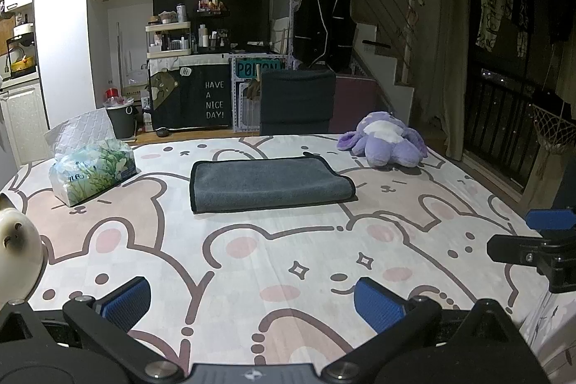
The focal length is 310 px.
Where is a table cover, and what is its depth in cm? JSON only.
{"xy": [253, 249], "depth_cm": 44.6}
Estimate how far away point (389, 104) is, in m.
2.379
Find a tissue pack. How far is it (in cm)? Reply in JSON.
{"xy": [94, 171], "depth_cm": 53.9}
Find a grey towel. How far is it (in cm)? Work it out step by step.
Position in the image: (270, 184)
Endpoints: (189, 189), (345, 175)
Apparent size = √((345 - 189)² + (189 - 175)²) = 157 px
True size ≈ 29.8 cm
Depth = focal length · true size / apparent size = 310 · 29.8 / 157 = 58.8 cm
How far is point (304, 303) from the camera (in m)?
0.361
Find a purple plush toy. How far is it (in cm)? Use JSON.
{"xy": [385, 144], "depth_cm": 66.5}
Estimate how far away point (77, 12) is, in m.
1.565
